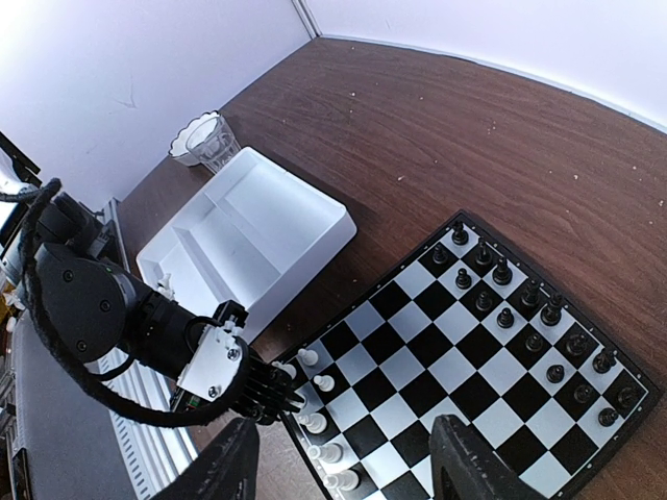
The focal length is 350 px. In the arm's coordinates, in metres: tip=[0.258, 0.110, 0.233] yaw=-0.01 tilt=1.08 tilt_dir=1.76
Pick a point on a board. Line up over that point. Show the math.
Board: pixel (413, 354)
Spot straight below the gripper: (434, 455)
Gap right in the image ~ -0.009 m
Gap up in the image ~ 0.092 m
Image right, in the arm's axes = (cos(yaw), sin(yaw)) = (cos(-0.01), sin(-0.01)) = (1.000, -0.010)
Image up, in the arm's axes = (-sin(yaw), cos(yaw)) = (0.010, 1.000)
Move = gap right * image right + gap up * image up = -0.009 * (1.000, -0.010) + 0.092 * (0.010, 1.000) = (-0.008, 0.092) m
New position = tip + move = (0.258, 0.110) + (-0.008, 0.092) = (0.250, 0.202) m
Distance to move = sqrt((-0.008)**2 + 0.092**2) = 0.092 m
Lined up before moving (within 0.02 m)? 0.092 >= 0.02, so no
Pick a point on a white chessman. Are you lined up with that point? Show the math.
White chessman: pixel (314, 422)
Spot straight below the gripper: (434, 455)
Gap right in the image ~ -0.103 m
Gap up in the image ~ 0.037 m
Image right, in the arm's axes = (cos(yaw), sin(yaw)) = (cos(-0.01), sin(-0.01)) = (1.000, -0.010)
Image up, in the arm's axes = (-sin(yaw), cos(yaw)) = (0.010, 1.000)
Move = gap right * image right + gap up * image up = -0.103 * (1.000, -0.010) + 0.037 * (0.010, 1.000) = (-0.103, 0.038) m
New position = tip + move = (0.258, 0.110) + (-0.103, 0.038) = (0.155, 0.148) m
Distance to move = sqrt((-0.103)**2 + 0.038**2) = 0.110 m
Lined up (within 0.02 m)? 0.110 >= 0.02, so no
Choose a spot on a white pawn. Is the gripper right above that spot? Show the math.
White pawn: pixel (346, 479)
Spot straight below the gripper: (434, 455)
Gap right in the image ~ -0.073 m
Gap up in the image ~ -0.018 m
Image right, in the arm's axes = (cos(yaw), sin(yaw)) = (cos(-0.01), sin(-0.01)) = (1.000, -0.010)
Image up, in the arm's axes = (-sin(yaw), cos(yaw)) = (0.010, 1.000)
Move = gap right * image right + gap up * image up = -0.073 * (1.000, -0.010) + (-0.018) * (0.010, 1.000) = (-0.073, -0.017) m
New position = tip + move = (0.258, 0.110) + (-0.073, -0.017) = (0.185, 0.093) m
Distance to move = sqrt((-0.073)**2 + (-0.017)**2) = 0.075 m
Lined up (within 0.02 m)? 0.075 >= 0.02, so no
